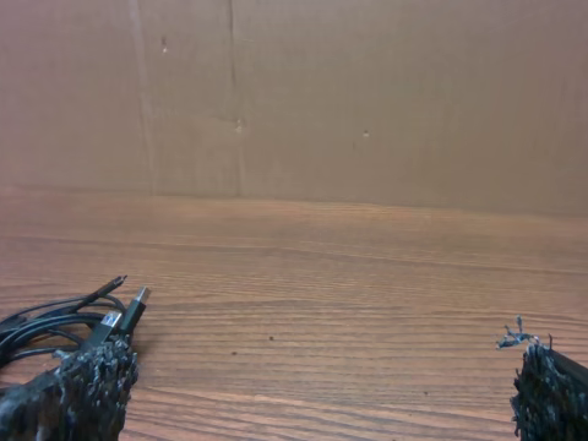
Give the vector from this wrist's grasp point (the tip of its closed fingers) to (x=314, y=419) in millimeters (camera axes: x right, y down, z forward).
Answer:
(7, 109, 191)

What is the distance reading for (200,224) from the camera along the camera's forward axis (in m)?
0.567

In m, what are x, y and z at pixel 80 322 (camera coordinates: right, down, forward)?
(-0.187, 0.090, 0.365)

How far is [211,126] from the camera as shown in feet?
2.007

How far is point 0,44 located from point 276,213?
46.7cm

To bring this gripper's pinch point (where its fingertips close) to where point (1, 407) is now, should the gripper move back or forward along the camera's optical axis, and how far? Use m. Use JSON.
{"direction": "back", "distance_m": 0.030}

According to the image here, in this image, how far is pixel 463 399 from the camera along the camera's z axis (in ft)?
0.964

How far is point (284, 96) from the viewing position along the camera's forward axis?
0.574 meters

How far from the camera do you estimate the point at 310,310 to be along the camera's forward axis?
0.395 metres

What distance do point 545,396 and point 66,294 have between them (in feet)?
1.487

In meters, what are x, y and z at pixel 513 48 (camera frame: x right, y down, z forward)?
(0.291, -0.228, 0.497)

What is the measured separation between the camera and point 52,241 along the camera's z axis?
52.9cm

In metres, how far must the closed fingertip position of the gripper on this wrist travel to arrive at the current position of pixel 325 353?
0.263

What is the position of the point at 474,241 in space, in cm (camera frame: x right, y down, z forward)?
(24.2, 2.9, 51.1)

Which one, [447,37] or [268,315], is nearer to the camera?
[268,315]

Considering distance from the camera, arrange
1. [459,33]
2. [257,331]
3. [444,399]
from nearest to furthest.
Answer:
1. [444,399]
2. [257,331]
3. [459,33]

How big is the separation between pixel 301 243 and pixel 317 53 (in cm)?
26.1

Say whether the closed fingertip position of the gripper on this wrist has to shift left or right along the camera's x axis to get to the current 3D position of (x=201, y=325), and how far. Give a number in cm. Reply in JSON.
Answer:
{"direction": "left", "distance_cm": 9.4}

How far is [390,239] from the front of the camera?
52.2 cm

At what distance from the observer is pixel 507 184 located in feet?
1.886

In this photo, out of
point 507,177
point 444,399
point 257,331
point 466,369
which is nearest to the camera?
point 444,399

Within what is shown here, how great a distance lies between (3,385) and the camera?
32.5cm

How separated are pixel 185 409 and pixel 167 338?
0.083m

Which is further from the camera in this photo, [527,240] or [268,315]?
[527,240]

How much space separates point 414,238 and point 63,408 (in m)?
0.494

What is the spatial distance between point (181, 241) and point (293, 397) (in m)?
0.283

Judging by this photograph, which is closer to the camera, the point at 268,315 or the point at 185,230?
the point at 268,315
